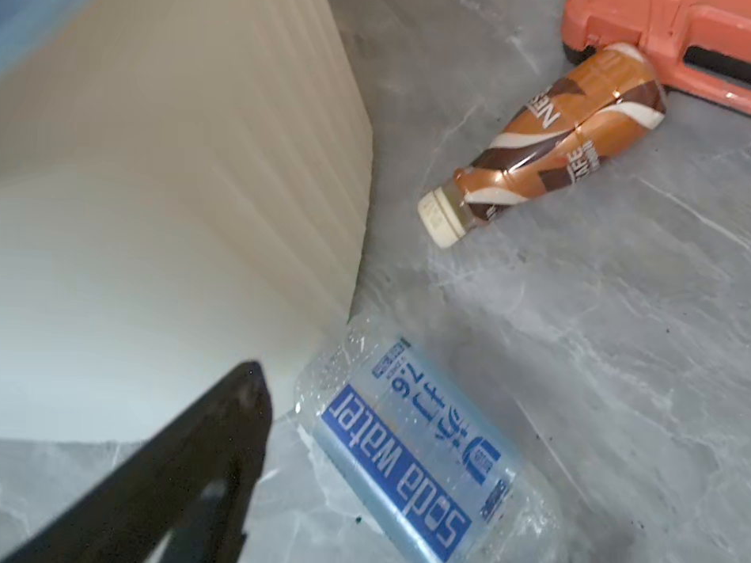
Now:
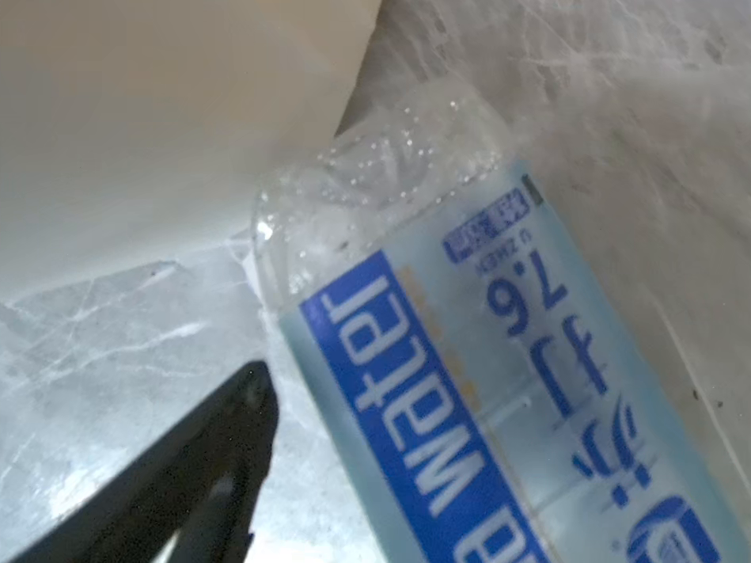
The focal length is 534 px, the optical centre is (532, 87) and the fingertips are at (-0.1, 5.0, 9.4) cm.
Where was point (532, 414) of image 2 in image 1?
[416, 424]
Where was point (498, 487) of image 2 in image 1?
[409, 457]
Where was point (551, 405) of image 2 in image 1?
[423, 418]
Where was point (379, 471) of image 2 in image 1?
[360, 466]
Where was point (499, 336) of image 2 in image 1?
[399, 399]
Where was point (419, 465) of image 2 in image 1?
[377, 460]
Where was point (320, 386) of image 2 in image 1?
[333, 441]
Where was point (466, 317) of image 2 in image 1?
[385, 397]
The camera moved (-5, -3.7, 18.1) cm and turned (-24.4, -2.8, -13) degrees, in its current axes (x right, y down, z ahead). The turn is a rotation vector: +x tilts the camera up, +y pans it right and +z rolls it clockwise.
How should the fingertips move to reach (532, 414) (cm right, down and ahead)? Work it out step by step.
In image 1: (416, 424)
Lens distortion: small, but non-square pixels can throw off triangulation
Depth by eye ≈ 9.0 cm
Right of the camera ≈ 0.0 cm
Down from the camera ≈ 5.2 cm
From the fingertips = (right, down, depth) - fingertips = (0.0, 5.2, 9.0) - (-0.1, 5.0, 9.4) = (0.1, 0.2, -0.4) cm
Between the fingers? yes
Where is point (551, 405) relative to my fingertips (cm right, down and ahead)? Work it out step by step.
In image 1: (423, 418)
Lens distortion: small, but non-square pixels can throw off triangulation
Depth by eye ≈ 9.1 cm
Right of the camera ≈ 0.3 cm
Down from the camera ≈ 5.1 cm
From the fingertips = (right, down, depth) - fingertips = (0.3, 5.1, 9.1) - (-0.1, 5.0, 9.4) = (0.4, 0.1, -0.3) cm
Between the fingers? yes
